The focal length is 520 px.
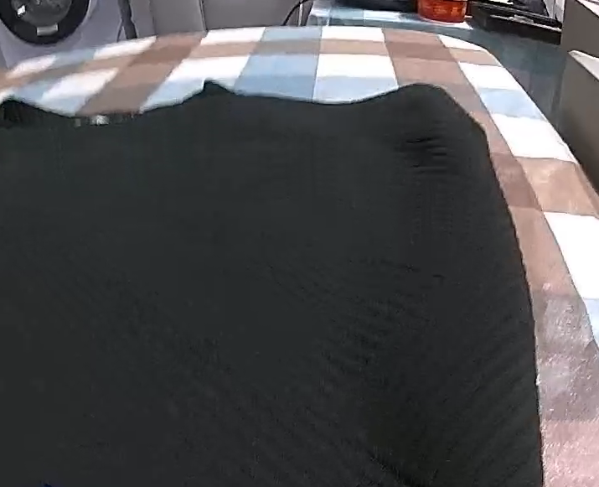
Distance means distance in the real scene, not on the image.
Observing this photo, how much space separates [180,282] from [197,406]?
0.188 feet

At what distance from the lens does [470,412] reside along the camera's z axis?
13.7cm

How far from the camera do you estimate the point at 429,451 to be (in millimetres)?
129

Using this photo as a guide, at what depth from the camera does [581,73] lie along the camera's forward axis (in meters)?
0.351

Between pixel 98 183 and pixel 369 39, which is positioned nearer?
pixel 98 183

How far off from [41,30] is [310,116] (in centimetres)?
241.3

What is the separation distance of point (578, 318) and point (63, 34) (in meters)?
2.510

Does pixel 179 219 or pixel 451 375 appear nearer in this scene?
pixel 451 375

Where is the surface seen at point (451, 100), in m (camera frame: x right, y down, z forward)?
(0.097, -0.094, 0.310)

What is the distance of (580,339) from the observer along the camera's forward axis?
0.196 meters

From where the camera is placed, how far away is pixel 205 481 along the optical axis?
0.129 m

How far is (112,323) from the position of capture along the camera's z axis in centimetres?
17.5

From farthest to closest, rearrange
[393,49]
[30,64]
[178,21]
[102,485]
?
[178,21]
[30,64]
[393,49]
[102,485]

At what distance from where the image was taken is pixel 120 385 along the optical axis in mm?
155

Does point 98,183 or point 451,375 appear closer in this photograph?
point 451,375

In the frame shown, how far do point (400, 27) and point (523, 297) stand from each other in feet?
3.576

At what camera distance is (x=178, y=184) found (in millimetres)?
249

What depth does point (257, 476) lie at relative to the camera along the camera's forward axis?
13.0 centimetres

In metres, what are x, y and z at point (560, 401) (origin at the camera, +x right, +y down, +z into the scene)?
(0.101, 0.052, 0.171)

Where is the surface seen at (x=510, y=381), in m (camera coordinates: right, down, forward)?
(0.066, 0.038, 0.145)

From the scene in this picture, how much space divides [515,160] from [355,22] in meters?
0.935

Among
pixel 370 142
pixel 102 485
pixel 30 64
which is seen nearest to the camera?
pixel 102 485

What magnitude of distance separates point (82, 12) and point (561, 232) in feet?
7.849
